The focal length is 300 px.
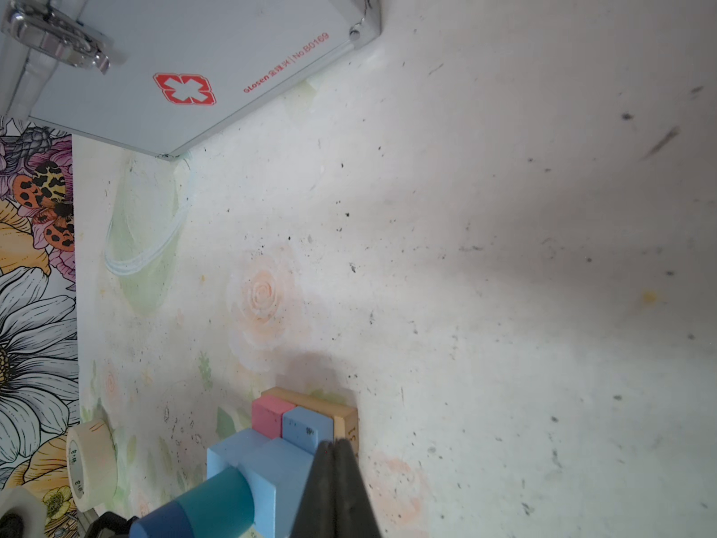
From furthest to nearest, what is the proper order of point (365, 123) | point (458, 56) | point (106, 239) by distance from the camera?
1. point (106, 239)
2. point (365, 123)
3. point (458, 56)

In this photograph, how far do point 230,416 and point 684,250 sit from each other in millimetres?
292

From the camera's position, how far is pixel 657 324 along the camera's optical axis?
0.378 ft

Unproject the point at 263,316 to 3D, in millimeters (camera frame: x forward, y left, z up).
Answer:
(229, 75, -36)

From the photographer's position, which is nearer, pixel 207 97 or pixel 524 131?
pixel 524 131

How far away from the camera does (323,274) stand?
0.197 metres

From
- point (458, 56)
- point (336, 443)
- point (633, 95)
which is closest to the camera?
point (336, 443)

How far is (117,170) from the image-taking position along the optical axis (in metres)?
0.396

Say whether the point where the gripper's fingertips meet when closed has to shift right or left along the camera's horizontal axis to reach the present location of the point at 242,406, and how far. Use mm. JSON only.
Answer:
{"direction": "left", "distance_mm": 90}

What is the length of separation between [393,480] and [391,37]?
0.754 ft

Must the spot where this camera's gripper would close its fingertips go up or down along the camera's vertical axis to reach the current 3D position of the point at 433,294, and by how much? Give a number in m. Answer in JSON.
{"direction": "up", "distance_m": 0.042}

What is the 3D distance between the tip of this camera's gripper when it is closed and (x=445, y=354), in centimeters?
8.3

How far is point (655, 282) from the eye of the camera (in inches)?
4.55

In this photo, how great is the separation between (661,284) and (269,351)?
213mm

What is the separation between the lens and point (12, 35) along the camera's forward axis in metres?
0.136

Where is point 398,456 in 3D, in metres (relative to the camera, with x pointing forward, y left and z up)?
(0.167, -0.022, -0.099)

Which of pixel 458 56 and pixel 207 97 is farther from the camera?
pixel 207 97

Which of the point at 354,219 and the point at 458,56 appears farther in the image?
the point at 354,219

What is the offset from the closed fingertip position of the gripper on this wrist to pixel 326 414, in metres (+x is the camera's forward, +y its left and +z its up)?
(0.084, 0.011, -0.026)

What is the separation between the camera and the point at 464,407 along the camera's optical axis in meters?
0.148

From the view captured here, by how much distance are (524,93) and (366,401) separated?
0.535 ft

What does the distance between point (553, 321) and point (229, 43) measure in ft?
0.679

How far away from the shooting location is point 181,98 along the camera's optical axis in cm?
21.0

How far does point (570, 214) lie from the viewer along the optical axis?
0.129 meters

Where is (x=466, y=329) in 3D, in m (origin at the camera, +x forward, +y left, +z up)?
(0.149, -0.051, -0.028)

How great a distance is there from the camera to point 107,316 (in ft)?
1.380

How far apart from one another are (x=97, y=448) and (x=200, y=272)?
1.172 ft
